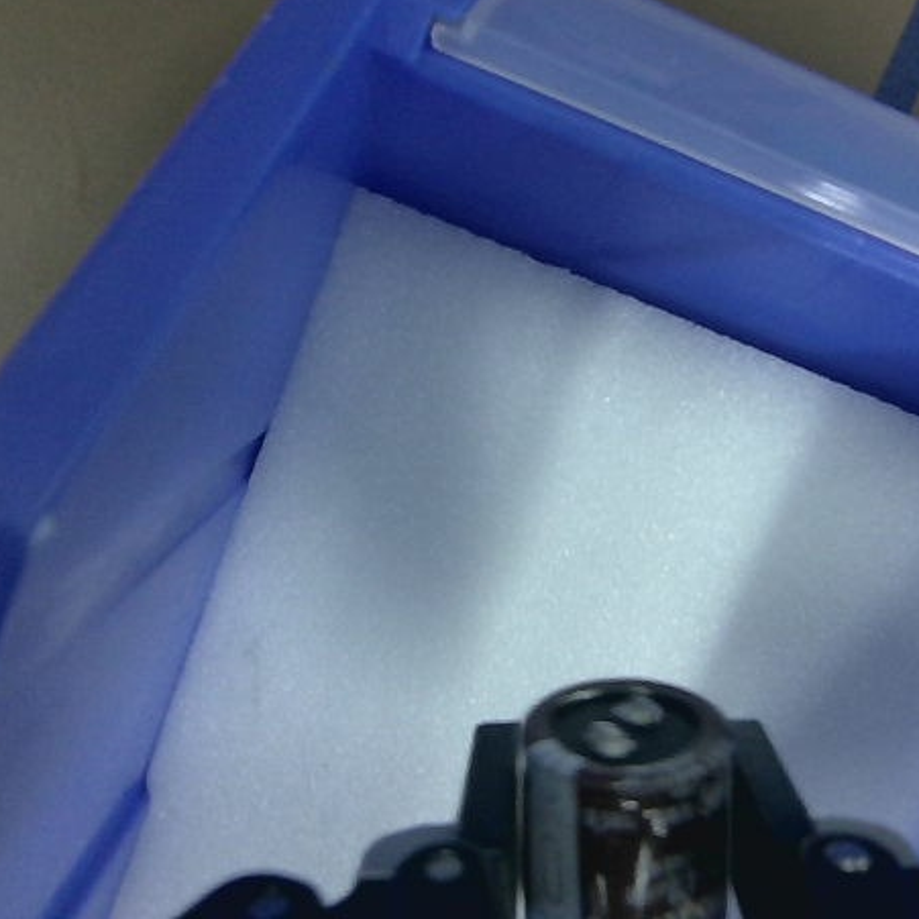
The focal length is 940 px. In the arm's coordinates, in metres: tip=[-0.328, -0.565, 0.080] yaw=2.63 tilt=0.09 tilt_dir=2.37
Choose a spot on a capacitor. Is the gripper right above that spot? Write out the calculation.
Capacitor: at (626, 807)
Going straight down, the gripper lands at: (575, 643)
Error right in the picture ≈ -0.005 m (as if seen from straight overhead; perspective puts the point's pixel right of the landing spot)
Error up in the picture ≈ 0.015 m (as if seen from straight overhead; perspective puts the point's pixel below the landing spot)
Picture right, in the arm's axes = (cos(yaw), sin(yaw)) = (cos(2.63), sin(2.63)) = (-0.872, 0.490)
Picture up, in the arm's axes = (-sin(yaw), cos(yaw)) = (-0.490, -0.872)
Move = error right × picture right + error up × picture up = -0.005 × (-0.872, 0.490) + 0.015 × (-0.490, -0.872) = (-0.003, -0.016) m
New position = tip + move = (-0.328, -0.565) + (-0.003, -0.016) = (-0.331, -0.581) m
Distance to move = √((-0.003)² + (-0.016)²) = 0.016 m
Lined up (within 0.02 m)? 0.016 < 0.02, so yes
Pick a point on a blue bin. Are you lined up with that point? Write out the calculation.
Blue bin: at (200, 349)
Going straight down, the gripper lands at: (575, 643)
Error right in the picture ≈ -0.064 m
Error up in the picture ≈ 0.073 m
Picture right, in the arm's axes = (cos(yaw), sin(yaw)) = (cos(2.63), sin(2.63)) = (-0.872, 0.490)
Picture up, in the arm's axes = (-sin(yaw), cos(yaw)) = (-0.490, -0.872)
Move = error right × picture right + error up × picture up = -0.064 × (-0.872, 0.490) + 0.073 × (-0.490, -0.872) = (0.020, -0.095) m
New position = tip + move = (-0.328, -0.565) + (0.020, -0.095) = (-0.308, -0.660) m
Distance to move = √(0.020² + (-0.095)²) = 0.097 m
Lined up (within 0.02 m)? 0.097 ≥ 0.02, so no
